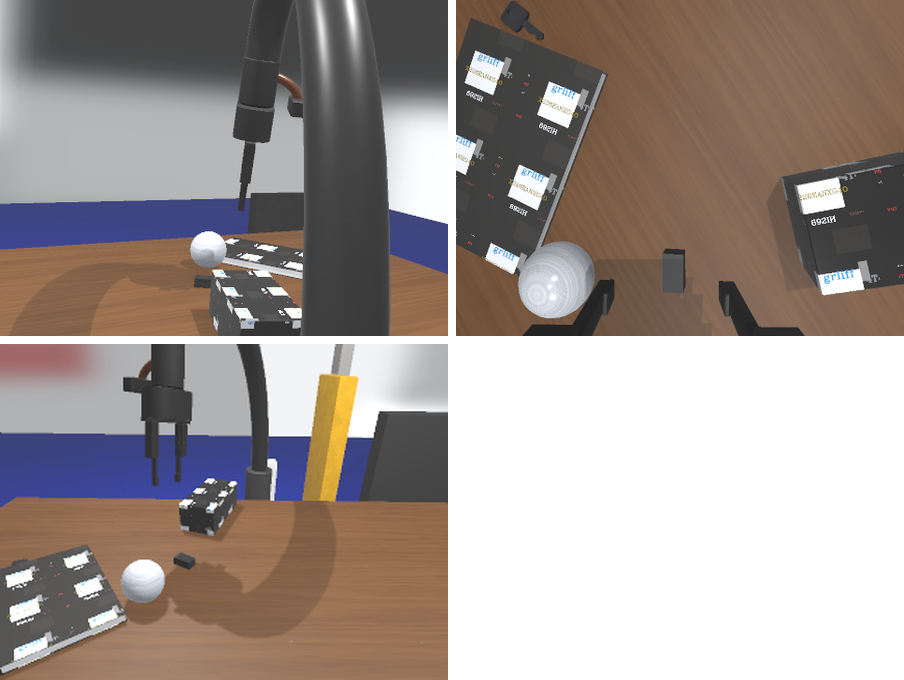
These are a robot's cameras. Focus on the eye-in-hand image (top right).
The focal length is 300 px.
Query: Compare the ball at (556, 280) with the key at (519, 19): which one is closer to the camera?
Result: The ball
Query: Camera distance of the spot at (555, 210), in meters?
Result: 0.316 meters
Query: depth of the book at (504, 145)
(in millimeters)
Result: 305 millimeters
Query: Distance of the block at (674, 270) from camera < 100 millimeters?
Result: No
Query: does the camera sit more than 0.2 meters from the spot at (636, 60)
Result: Yes
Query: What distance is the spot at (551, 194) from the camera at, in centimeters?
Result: 30.1 centimeters
